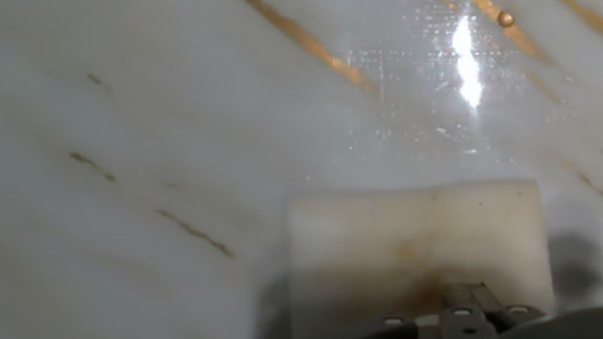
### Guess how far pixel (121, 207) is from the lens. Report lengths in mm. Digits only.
288

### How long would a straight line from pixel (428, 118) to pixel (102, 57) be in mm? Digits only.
143

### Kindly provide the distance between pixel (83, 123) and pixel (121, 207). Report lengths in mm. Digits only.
40

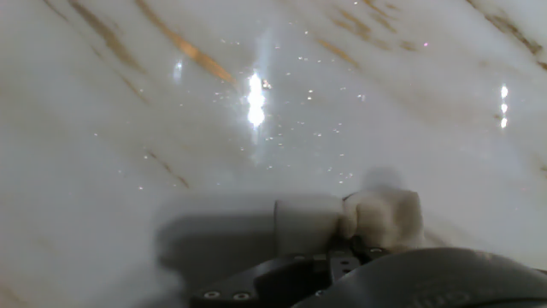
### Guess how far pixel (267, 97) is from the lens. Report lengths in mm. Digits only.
215

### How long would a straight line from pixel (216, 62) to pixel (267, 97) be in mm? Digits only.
34

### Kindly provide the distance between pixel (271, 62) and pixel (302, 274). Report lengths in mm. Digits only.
128

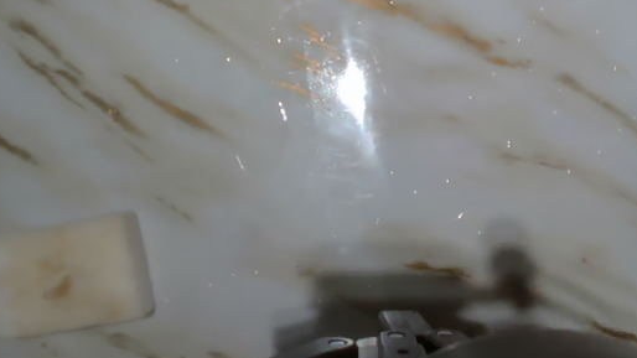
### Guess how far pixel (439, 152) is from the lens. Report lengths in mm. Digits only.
377

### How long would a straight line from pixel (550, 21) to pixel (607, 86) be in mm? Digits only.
56

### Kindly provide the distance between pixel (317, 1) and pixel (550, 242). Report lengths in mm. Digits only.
222

